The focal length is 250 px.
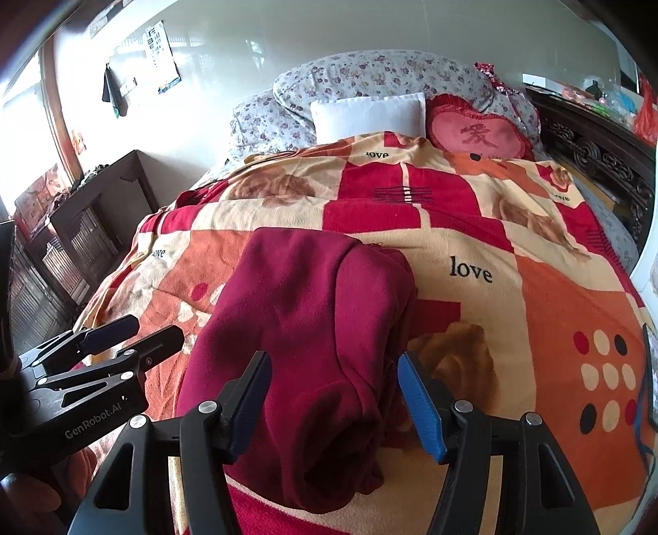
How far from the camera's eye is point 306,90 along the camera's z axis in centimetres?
74.4

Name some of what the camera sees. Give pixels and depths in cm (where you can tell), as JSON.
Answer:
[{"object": "blanket", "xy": [514, 288], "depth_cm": 24.7}, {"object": "garment", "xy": [321, 305], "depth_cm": 20.3}, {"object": "dark cabinet", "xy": [82, 231]}]

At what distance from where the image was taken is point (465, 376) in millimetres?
198

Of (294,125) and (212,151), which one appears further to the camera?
(212,151)

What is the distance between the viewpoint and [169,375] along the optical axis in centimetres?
25.1

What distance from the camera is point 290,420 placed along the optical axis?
5.13 inches

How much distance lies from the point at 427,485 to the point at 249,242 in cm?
29.8

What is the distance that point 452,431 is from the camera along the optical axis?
0.209 feet

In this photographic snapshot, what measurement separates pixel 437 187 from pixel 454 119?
0.533 metres

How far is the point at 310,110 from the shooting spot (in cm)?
78.4

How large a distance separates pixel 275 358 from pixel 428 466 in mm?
148

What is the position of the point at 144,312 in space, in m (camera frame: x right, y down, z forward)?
(-0.294, 0.033, 0.323)

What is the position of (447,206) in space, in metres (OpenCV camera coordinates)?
(0.201, -0.147, 0.388)

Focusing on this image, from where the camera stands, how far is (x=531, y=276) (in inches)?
9.88

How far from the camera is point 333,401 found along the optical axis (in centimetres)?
13.7

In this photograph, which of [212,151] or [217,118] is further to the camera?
[212,151]

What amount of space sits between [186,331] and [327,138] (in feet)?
2.479

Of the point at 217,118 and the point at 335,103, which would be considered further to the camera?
the point at 217,118
